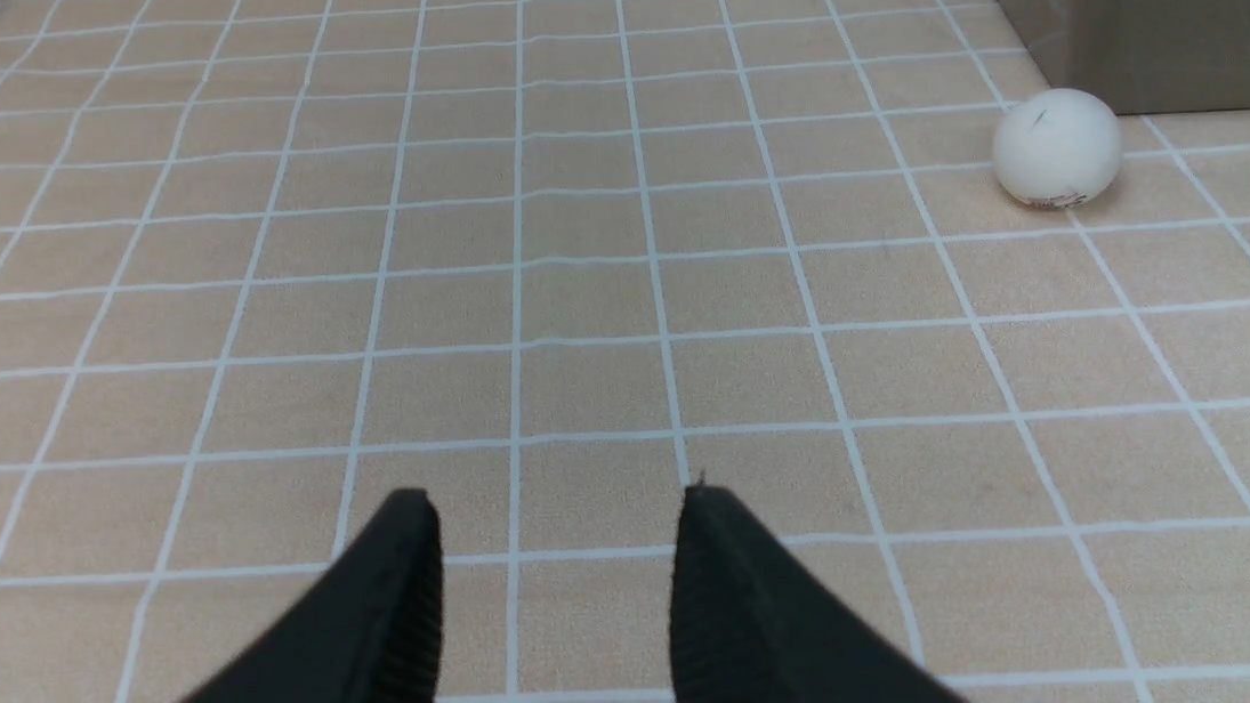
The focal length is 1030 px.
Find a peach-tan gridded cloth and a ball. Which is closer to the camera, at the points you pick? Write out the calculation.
Peach-tan gridded cloth: at (579, 176), depth ≈ 39.0 cm
Ball: at (1061, 139), depth ≈ 34.0 cm
Compare the depths: 34.0 < 39.0
Closer to the camera: ball
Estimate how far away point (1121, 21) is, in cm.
35.4
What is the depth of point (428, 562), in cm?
9.9
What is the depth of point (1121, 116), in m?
0.395
